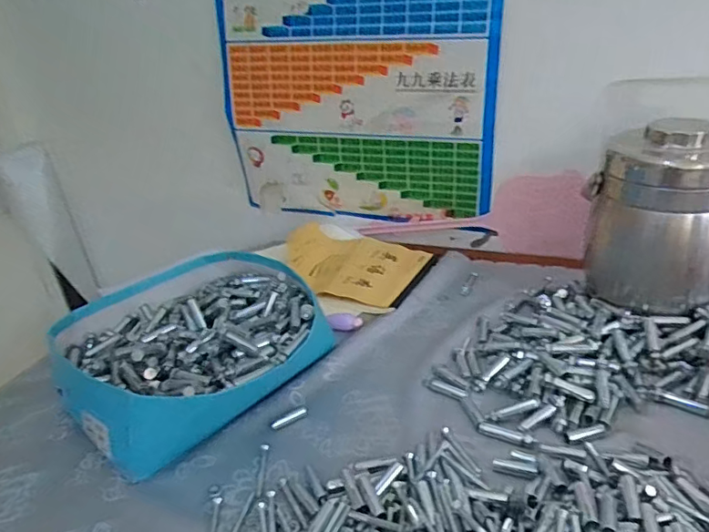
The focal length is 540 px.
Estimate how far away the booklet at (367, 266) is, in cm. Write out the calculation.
Endpoints: (285, 243), (417, 277)
True size ≈ 21.7 cm
Apparent size = √((417 - 285)² + (277 - 243)²) = 136 px
Depth = focal length × true size / apparent size = 540 × 21.7 / 136 = 86.2 cm
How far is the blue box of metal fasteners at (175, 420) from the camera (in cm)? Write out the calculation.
Endpoints: (73, 420), (292, 270)
True size ≈ 31.8 cm
Apparent size = √((292 - 73)² + (420 - 270)²) = 265 px
Depth = focal length × true size / apparent size = 540 × 31.8 / 265 = 64.8 cm
